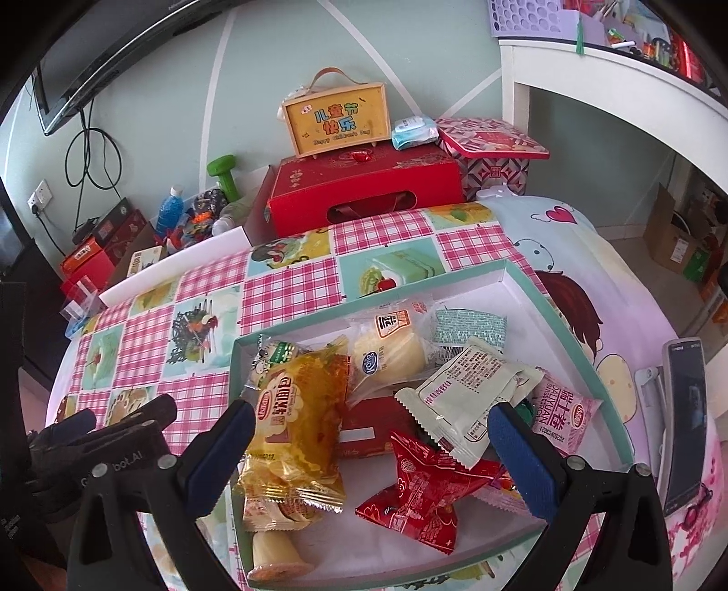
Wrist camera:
Operator: Can you tell how far the red box at (369, 432) is from the camera in cm? Number only.
Robot: 17.7
